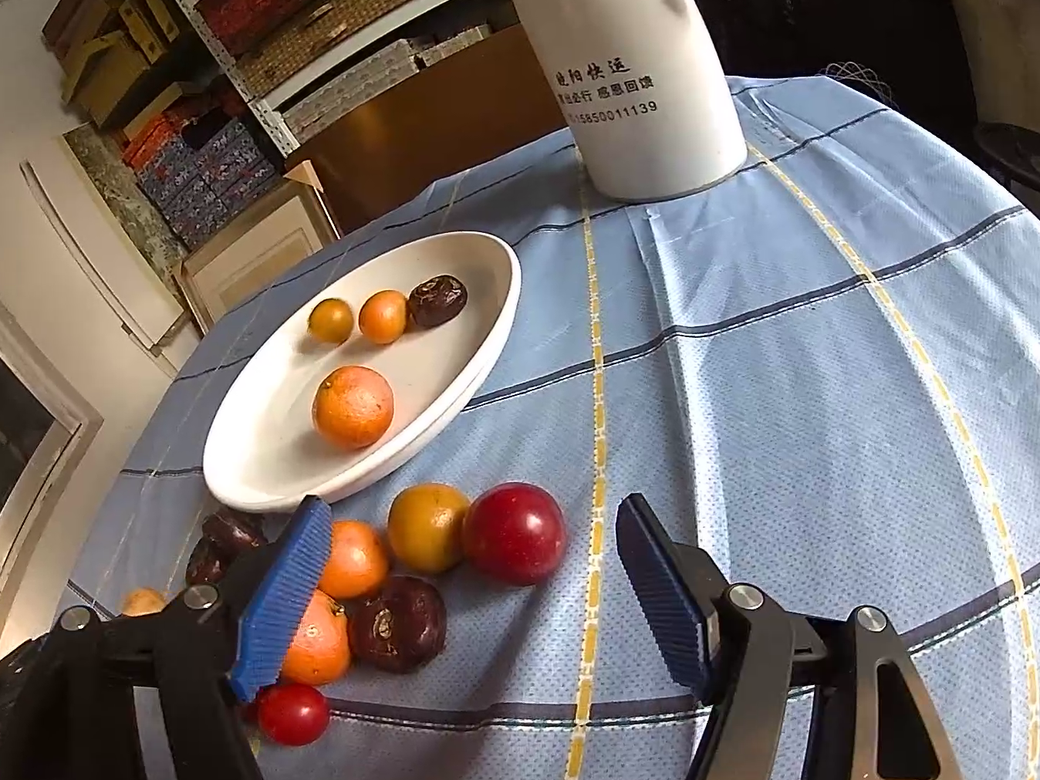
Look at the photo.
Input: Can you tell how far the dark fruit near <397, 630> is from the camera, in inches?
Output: About 6.2 inches.
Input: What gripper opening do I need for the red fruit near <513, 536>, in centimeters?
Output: About 3.7 centimeters.
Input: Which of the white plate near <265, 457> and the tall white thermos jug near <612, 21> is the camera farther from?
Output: The white plate.
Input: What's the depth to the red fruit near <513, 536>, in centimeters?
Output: About 15.4 centimeters.
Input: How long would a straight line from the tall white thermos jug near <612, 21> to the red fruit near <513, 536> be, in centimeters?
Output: About 30.9 centimeters.
